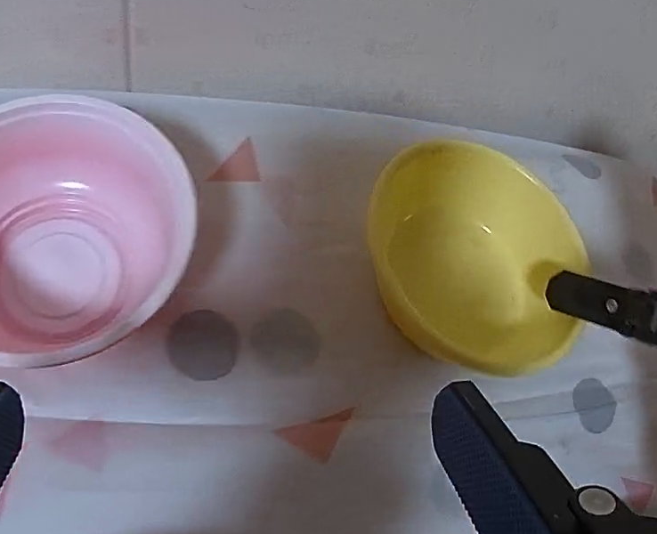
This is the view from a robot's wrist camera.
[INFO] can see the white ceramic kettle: N
[INFO] can see the patterned tablecloth: Y
[INFO] pixel [320, 421] depth value (mm): 215
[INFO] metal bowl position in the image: no metal bowl in this image
